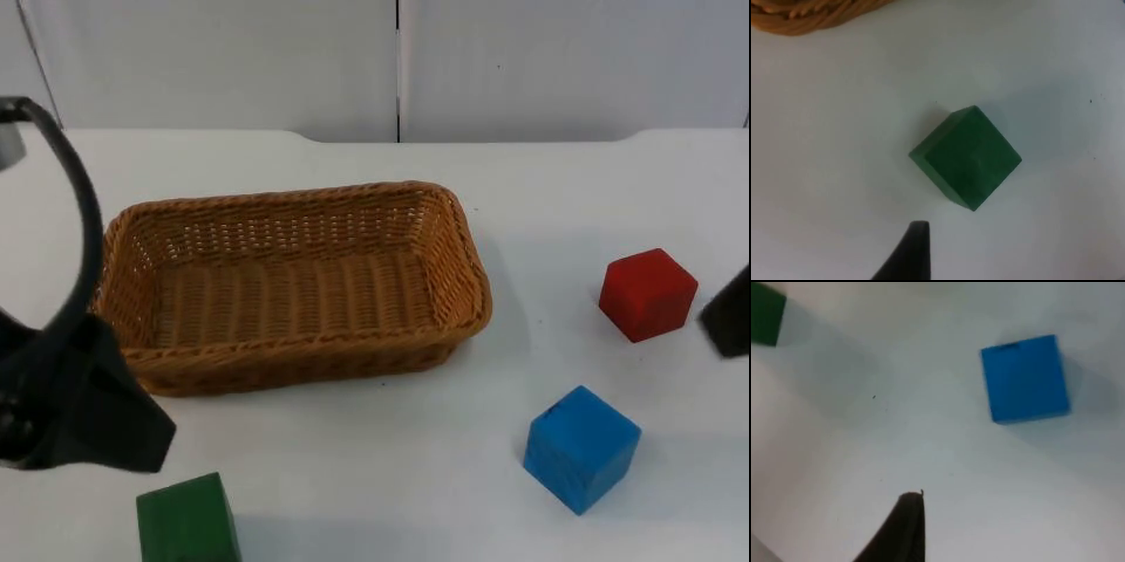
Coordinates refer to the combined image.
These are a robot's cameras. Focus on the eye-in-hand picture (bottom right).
the blue cube at pixel (1025, 377) width estimate ... 1.9 inches
the green cube at pixel (752, 308)–the blue cube at pixel (1025, 377) distance ... 8.8 inches
the blue cube at pixel (1025, 377)/the green cube at pixel (752, 308) farther from lens ... the green cube
